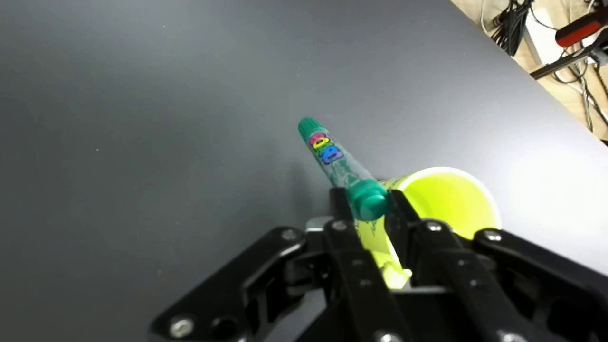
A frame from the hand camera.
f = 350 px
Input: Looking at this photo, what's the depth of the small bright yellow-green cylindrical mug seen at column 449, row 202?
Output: 11.9 inches or so.
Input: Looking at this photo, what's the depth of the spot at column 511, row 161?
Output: 14.3 inches or so.
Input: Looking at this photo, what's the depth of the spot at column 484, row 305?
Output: 3.2 inches or so.
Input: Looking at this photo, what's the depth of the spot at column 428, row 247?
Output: 4.5 inches or so.
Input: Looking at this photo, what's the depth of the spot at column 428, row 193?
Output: 12.5 inches or so.
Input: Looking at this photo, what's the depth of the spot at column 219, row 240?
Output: 12.5 inches or so.
